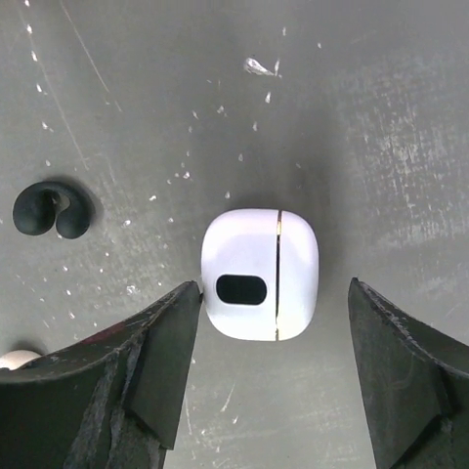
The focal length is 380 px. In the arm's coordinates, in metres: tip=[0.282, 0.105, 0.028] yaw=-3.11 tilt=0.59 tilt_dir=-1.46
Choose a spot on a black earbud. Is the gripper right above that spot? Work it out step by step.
Black earbud: pixel (51, 208)
Where the gripper would land: (273, 289)
Offset right in the picture ≈ -0.089 m
Offset up in the picture ≈ 0.029 m
Picture right, in the arm's axes = (cos(yaw), sin(yaw)) = (cos(-3.11), sin(-3.11)) = (-1.000, -0.032)
Picture up, in the arm's axes = (-sin(yaw), cos(yaw)) = (0.032, -1.000)
Move = offset right × picture right + offset up × picture up = -0.089 × (-1.000, -0.032) + 0.029 × (0.032, -1.000) = (0.090, -0.026) m
New position = tip + move = (0.282, 0.105) + (0.090, -0.026) = (0.372, 0.079) m
Distance to move = √(0.090² + (-0.026)²) = 0.094 m
Lined up (within 0.02 m)? 0.094 ≥ 0.02, so no
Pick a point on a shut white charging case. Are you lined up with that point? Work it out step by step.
Shut white charging case: pixel (260, 274)
Where the gripper would land: (273, 289)
Offset right in the picture ≈ -0.004 m
Offset up in the picture ≈ 0.009 m
Picture right, in the arm's axes = (cos(yaw), sin(yaw)) = (cos(-3.11), sin(-3.11)) = (-1.000, -0.032)
Picture up, in the arm's axes = (-sin(yaw), cos(yaw)) = (0.032, -1.000)
Move = offset right × picture right + offset up × picture up = -0.004 × (-1.000, -0.032) + 0.009 × (0.032, -1.000) = (0.004, -0.009) m
New position = tip + move = (0.282, 0.105) + (0.004, -0.009) = (0.286, 0.096) m
Distance to move = √(0.004² + (-0.009)²) = 0.010 m
Lined up (within 0.02 m)? 0.010 < 0.02, so yes
